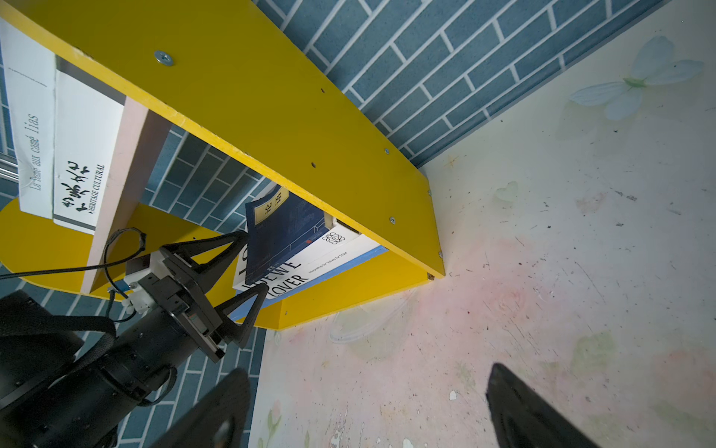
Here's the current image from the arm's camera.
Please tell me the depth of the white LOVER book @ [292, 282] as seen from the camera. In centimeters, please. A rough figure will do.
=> Approximately 43cm.
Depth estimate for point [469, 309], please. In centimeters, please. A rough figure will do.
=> Approximately 37cm.
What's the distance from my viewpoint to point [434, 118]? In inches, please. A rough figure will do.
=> Approximately 20in.
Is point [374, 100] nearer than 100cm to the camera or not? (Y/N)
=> Y.
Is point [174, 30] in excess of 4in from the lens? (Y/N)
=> Y.
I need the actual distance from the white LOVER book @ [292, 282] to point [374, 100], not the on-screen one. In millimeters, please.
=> Approximately 338mm.
